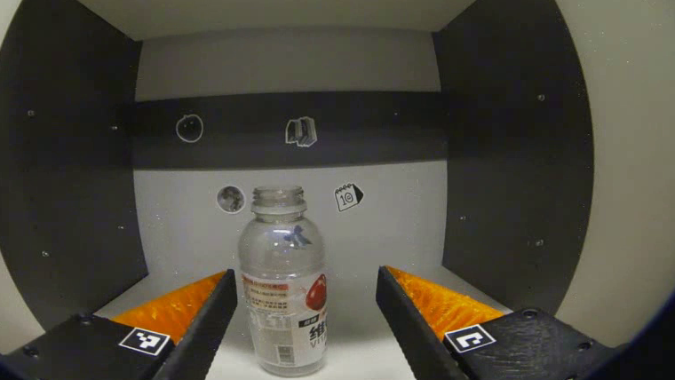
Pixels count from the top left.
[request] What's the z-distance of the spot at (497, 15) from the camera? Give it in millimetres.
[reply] ~217 mm.
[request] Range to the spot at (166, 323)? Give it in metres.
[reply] ~0.091 m.
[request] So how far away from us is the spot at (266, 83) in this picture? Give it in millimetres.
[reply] ~338 mm.
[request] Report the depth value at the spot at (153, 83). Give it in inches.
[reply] ~12.0 in.
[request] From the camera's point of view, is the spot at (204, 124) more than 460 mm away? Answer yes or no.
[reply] No.
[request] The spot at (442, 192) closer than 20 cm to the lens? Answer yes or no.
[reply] No.
